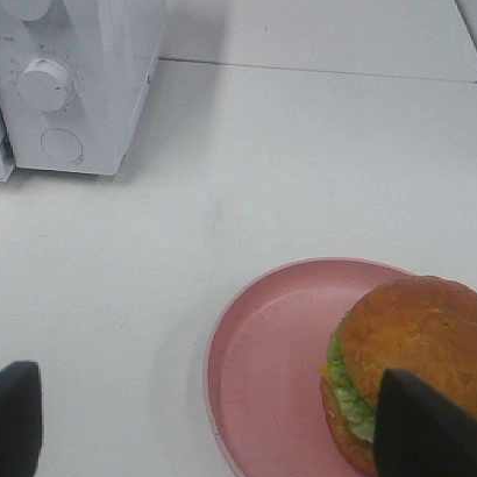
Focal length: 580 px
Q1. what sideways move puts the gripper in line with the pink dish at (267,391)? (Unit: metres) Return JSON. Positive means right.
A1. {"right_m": 0.04}

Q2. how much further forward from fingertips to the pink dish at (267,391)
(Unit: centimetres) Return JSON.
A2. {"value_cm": 23}

